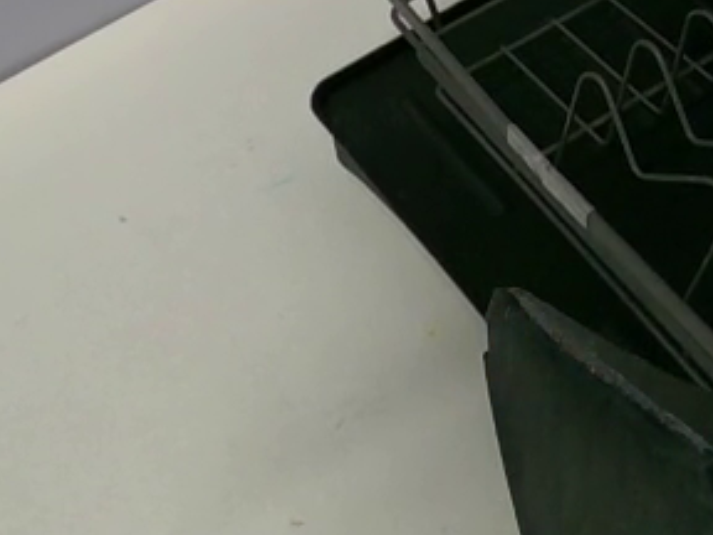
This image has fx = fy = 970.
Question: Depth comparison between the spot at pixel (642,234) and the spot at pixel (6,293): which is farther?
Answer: The spot at pixel (6,293)

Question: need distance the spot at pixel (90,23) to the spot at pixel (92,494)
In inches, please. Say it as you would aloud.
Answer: Twelve inches

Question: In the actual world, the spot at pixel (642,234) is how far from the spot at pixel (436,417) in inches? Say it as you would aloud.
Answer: Five inches

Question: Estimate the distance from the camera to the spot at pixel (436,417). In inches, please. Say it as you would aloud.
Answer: Eighteen inches

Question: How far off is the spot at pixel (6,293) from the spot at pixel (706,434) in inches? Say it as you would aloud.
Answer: Eighteen inches

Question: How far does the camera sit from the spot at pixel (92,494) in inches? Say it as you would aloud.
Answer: Eighteen inches

